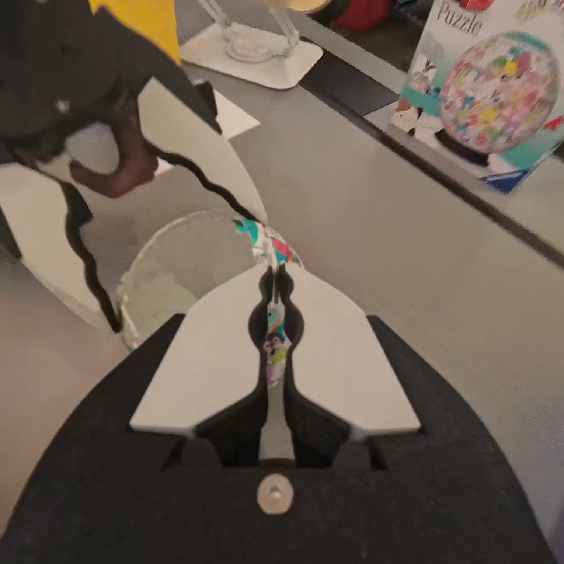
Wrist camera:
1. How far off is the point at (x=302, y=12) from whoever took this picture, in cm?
37.8 cm
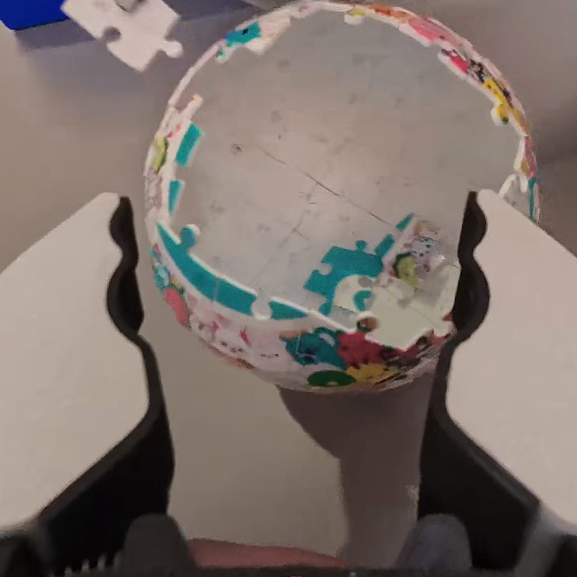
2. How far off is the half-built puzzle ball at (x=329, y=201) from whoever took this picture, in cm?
14.2 cm
